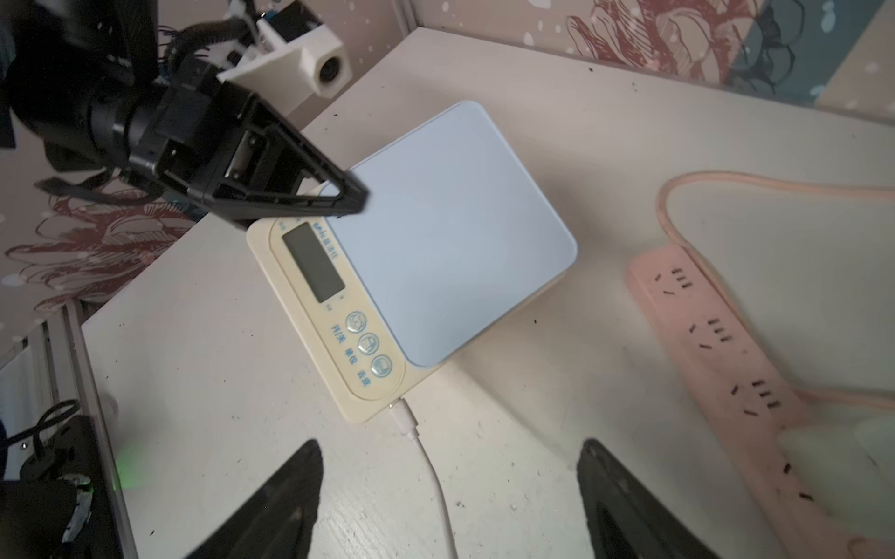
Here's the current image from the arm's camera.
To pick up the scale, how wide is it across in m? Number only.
0.17
